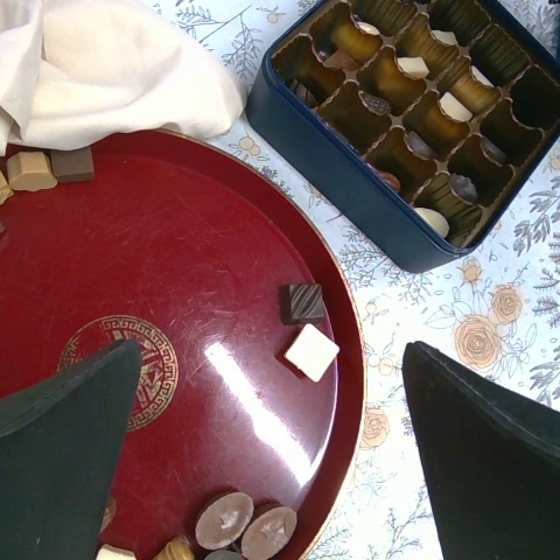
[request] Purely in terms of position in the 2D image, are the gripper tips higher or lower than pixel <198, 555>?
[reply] Higher.
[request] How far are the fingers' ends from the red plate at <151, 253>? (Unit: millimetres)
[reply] About 190 millimetres.
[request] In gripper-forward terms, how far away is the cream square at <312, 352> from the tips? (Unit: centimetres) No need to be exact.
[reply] About 9 centimetres.
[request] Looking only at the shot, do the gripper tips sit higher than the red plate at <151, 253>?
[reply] No.
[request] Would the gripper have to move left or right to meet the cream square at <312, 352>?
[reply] Right.
